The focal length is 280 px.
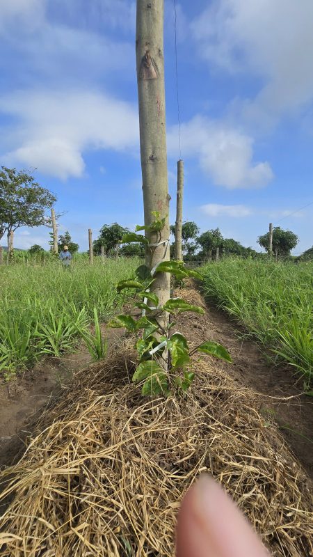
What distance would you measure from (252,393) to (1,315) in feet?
9.05

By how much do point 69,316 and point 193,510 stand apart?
3.26 m

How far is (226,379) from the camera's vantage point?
1.74m

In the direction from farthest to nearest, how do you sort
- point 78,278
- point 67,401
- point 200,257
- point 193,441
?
point 200,257 → point 78,278 → point 67,401 → point 193,441

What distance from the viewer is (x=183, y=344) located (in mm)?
1428

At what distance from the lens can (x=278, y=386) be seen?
2490mm

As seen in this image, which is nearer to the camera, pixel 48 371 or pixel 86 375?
pixel 86 375

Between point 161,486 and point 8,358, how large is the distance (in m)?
2.21

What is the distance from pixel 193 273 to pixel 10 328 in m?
2.22

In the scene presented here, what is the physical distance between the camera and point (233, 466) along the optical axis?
3.81 ft

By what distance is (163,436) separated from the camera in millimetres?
1241

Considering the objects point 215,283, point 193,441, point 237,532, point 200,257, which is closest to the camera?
point 237,532

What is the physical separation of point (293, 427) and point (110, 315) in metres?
2.93

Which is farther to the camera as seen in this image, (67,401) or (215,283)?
(215,283)

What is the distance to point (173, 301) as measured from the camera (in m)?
1.48

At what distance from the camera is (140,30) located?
1495 millimetres

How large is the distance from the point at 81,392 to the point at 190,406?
2.14 feet

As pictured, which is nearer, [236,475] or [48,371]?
[236,475]

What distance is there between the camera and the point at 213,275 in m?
7.47

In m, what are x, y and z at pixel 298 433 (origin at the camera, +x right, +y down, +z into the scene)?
(0.93, 1.02, 1.83)

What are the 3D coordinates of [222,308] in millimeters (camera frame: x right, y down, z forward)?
(1311, 590, 5562)

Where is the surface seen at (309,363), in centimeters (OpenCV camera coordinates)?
(134, 74, 245)

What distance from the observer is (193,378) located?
1569 mm
